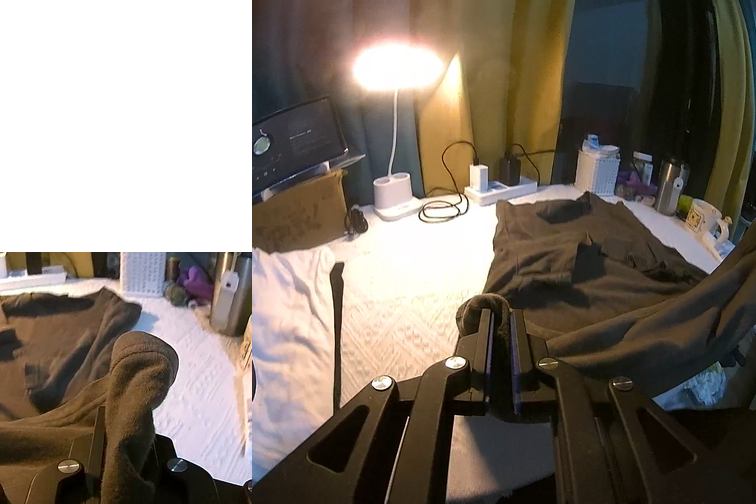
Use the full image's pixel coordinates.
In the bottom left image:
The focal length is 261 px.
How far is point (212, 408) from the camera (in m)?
0.31
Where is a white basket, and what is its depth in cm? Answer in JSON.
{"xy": [143, 267], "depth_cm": 53.2}
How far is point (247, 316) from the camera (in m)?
0.42
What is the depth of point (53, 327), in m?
0.45
